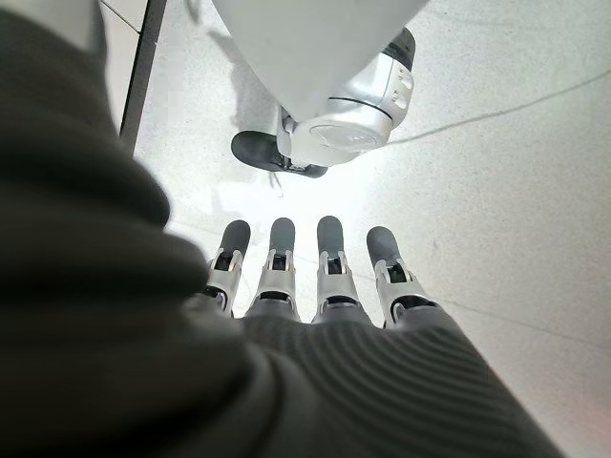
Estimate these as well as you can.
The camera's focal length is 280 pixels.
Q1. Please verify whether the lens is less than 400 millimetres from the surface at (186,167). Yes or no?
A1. no

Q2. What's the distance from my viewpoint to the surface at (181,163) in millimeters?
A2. 524 millimetres

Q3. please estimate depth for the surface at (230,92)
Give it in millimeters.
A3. 500 millimetres

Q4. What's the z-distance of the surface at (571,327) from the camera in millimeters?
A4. 556 millimetres

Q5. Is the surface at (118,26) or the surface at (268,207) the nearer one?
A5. the surface at (118,26)

